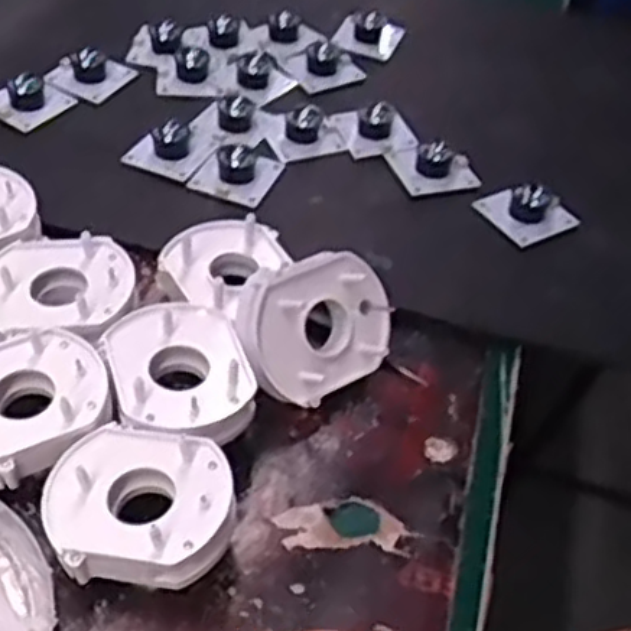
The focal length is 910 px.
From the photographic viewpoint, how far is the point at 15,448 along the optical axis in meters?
0.349

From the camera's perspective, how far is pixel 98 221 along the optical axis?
0.518 metres

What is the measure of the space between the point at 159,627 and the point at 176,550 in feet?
0.127

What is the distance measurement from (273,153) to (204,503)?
26.7cm

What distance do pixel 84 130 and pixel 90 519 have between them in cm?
28.5

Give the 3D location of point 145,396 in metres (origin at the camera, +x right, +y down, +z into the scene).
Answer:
(-0.070, 0.033, 0.368)

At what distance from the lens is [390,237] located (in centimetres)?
50.5

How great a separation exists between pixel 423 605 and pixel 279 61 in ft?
1.281

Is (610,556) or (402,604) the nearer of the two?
(402,604)

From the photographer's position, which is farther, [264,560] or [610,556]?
[610,556]

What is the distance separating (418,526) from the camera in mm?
380

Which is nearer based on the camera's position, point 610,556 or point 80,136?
point 80,136

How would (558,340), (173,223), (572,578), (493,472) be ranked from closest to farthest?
(493,472)
(558,340)
(173,223)
(572,578)

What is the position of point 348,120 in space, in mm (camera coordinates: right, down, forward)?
(20, -118, 563)

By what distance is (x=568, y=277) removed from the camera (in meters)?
0.492

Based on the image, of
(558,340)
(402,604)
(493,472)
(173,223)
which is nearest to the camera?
(402,604)

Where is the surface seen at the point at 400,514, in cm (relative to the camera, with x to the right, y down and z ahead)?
(3.6, 8.4, 38.3)

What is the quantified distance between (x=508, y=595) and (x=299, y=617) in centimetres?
82.9

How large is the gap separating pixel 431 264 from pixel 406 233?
2.3 centimetres

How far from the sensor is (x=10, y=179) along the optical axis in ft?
1.476

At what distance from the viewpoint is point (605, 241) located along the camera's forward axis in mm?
518

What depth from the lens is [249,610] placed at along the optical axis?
1.132 ft

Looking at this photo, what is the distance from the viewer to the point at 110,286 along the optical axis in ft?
1.334
